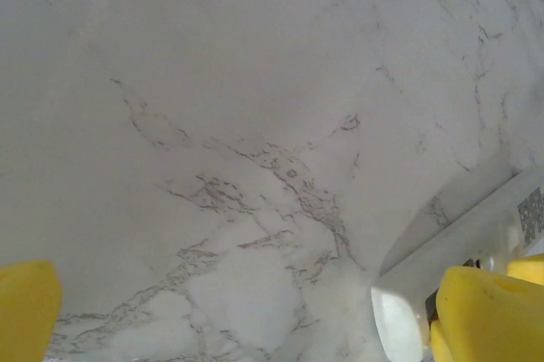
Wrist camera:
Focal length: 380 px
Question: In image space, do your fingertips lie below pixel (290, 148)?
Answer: yes

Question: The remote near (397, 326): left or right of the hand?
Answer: right

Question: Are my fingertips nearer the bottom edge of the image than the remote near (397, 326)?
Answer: no

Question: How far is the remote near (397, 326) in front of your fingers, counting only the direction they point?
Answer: roughly 5.9 centimetres

